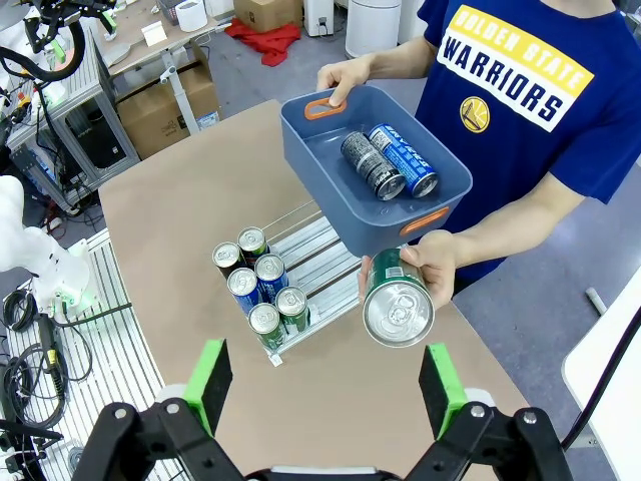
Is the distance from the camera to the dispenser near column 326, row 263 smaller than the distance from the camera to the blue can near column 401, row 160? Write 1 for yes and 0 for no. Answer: 0
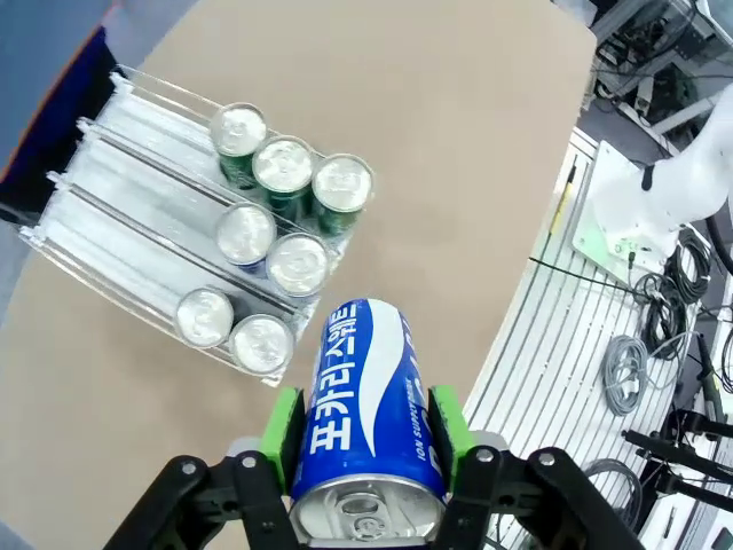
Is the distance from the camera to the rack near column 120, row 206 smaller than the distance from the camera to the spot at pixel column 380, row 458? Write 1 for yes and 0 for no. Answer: 0
